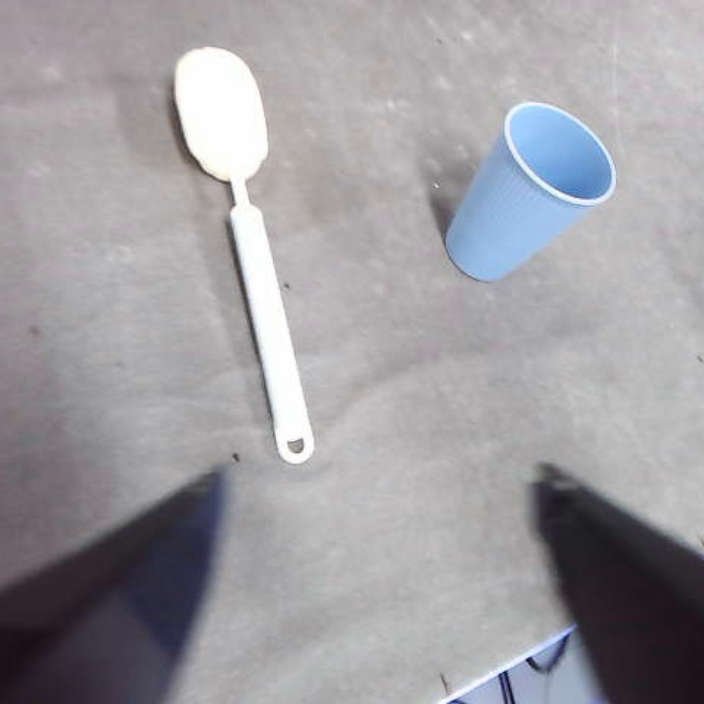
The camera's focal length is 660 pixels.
Prompt: Because of the blue ribbed cup, which side of the frame is the risky lane, left or right?
Response: Right

Prompt: To keep clear of the blue ribbed cup, which way should the gripper head, right or left, from the camera's view?
Response: Left

